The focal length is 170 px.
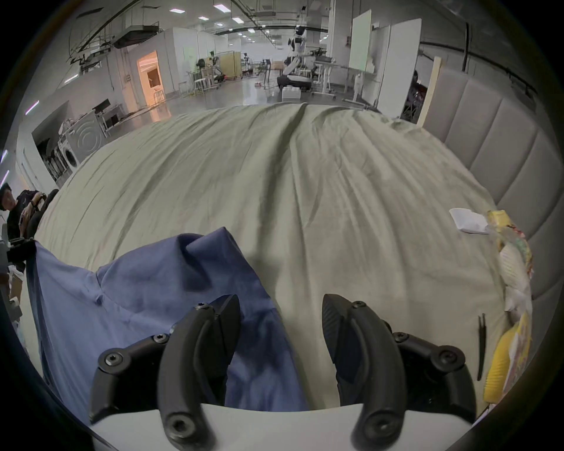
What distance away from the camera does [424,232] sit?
0.170m

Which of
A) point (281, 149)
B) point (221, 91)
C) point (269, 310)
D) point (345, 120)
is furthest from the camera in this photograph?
point (221, 91)

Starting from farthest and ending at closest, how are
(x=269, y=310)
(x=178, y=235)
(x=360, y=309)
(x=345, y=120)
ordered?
(x=345, y=120) → (x=178, y=235) → (x=269, y=310) → (x=360, y=309)

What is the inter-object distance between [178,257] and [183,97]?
612.4cm

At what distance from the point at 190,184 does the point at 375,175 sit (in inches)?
11.35

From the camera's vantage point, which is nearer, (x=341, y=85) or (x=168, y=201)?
(x=168, y=201)

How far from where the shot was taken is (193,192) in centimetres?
21.0

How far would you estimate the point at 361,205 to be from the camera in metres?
0.195

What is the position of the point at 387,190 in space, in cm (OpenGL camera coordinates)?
(15.7, 5.3, -21.3)

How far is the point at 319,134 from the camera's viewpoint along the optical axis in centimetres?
31.3

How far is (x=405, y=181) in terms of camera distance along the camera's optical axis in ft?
0.751

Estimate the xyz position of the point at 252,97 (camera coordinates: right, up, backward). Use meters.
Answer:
(-0.597, 2.592, -2.675)

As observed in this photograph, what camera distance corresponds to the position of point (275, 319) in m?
0.131

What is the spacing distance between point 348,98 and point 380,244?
3.898 meters

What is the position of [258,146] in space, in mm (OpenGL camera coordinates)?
(-42, 144, -278)

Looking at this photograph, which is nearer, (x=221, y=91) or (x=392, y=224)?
(x=392, y=224)

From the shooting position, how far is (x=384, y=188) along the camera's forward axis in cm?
21.5

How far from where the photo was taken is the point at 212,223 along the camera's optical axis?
17.9 cm

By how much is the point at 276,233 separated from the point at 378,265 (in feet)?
0.366

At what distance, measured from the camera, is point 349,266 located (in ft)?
0.490

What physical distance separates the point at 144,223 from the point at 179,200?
60 millimetres

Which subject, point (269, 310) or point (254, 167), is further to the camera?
point (254, 167)

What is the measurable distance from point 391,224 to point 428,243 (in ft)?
0.204
